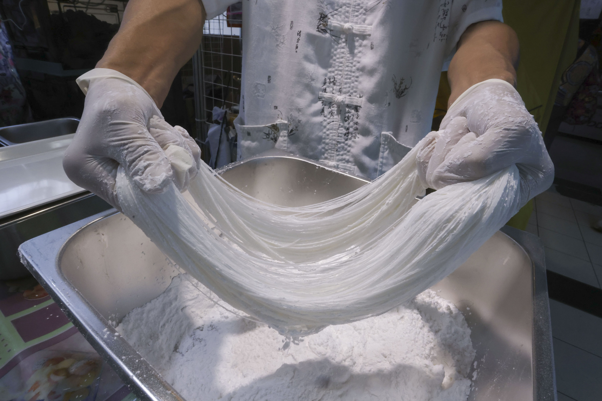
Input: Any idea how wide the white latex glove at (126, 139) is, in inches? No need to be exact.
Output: 4 inches
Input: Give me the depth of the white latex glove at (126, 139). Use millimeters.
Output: 318 millimeters
